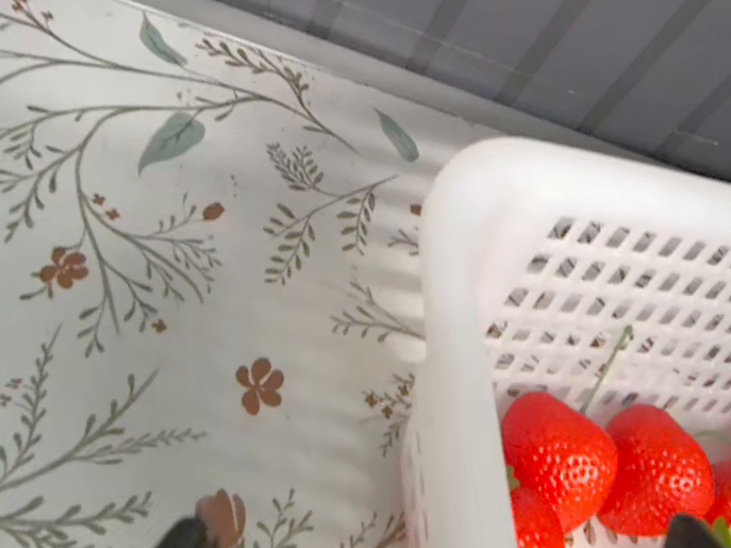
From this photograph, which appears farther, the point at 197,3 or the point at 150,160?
the point at 197,3

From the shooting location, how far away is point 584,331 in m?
0.242

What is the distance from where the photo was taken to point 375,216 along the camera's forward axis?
29.6 cm

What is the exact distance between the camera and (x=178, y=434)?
0.754 feet

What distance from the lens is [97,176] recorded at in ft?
0.839

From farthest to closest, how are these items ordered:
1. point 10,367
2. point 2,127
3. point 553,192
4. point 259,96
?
point 259,96
point 2,127
point 10,367
point 553,192

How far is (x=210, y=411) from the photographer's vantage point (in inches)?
9.29

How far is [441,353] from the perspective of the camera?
0.504 feet

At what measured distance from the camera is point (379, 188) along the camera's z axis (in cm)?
30.2

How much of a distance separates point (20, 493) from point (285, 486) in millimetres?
71

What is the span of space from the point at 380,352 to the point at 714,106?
261 mm

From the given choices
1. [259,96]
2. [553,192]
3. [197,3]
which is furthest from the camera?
[197,3]

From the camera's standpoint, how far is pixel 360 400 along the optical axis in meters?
0.257

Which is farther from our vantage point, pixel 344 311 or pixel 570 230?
pixel 344 311

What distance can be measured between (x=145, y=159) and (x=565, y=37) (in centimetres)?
22.0

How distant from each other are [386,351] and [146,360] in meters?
0.082

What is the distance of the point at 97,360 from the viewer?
230mm

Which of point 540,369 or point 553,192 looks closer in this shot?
point 553,192

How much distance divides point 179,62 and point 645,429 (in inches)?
8.67

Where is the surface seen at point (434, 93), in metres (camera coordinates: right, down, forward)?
(0.037, -0.090, 0.366)

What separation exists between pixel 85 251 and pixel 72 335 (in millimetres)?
27

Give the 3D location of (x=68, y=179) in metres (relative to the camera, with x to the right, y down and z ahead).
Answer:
(-0.099, -0.032, 0.251)

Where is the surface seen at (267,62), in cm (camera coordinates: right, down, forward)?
(-4.2, -8.8, 31.1)
